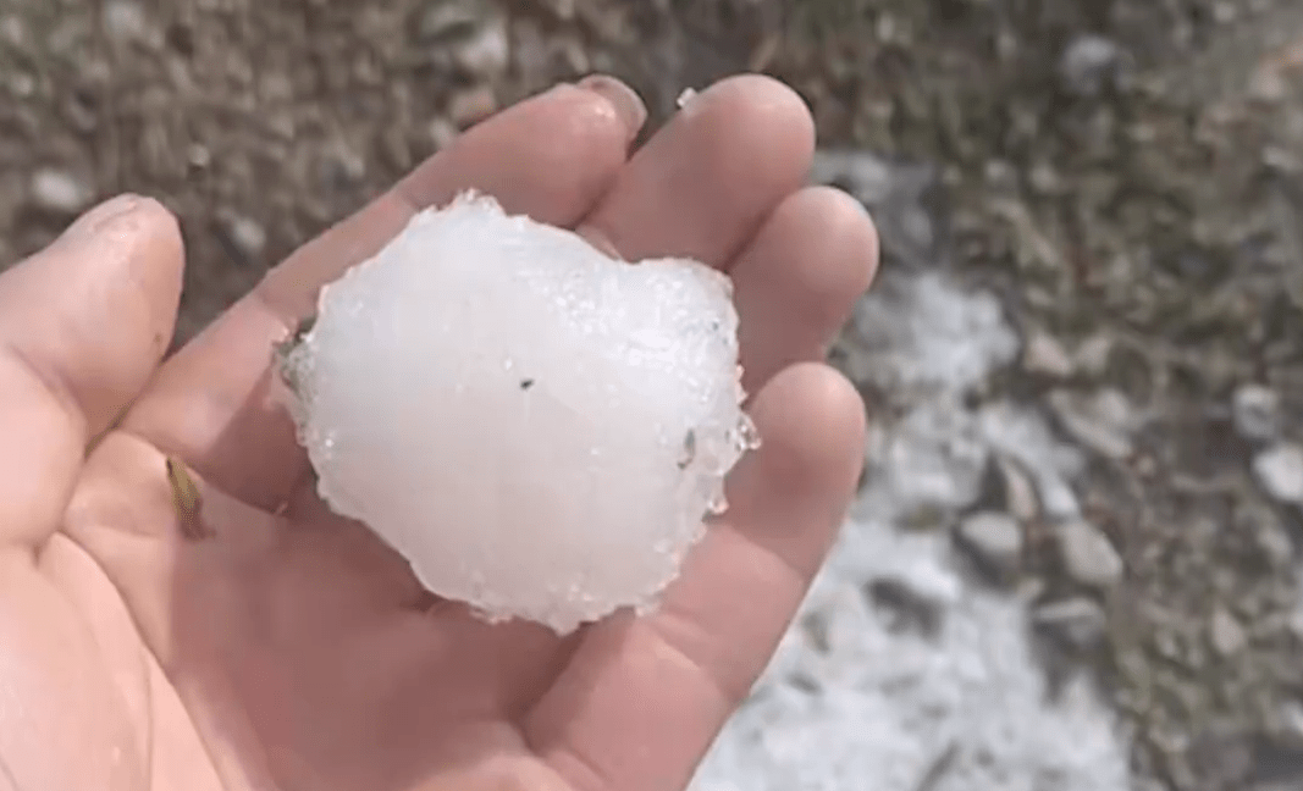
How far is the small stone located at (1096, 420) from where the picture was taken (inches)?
Maybe 36.4 inches.
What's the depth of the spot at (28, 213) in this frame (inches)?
Approximately 35.3 inches.
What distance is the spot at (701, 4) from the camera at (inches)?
The depth is 37.6 inches.
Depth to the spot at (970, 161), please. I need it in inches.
Roughly 37.8 inches from the viewpoint.
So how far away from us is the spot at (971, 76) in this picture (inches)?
About 38.2 inches from the camera.
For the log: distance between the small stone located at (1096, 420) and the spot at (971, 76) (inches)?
That's roughly 5.1 inches.
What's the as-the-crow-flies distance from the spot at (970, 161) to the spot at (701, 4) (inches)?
It comes to 4.1 inches.
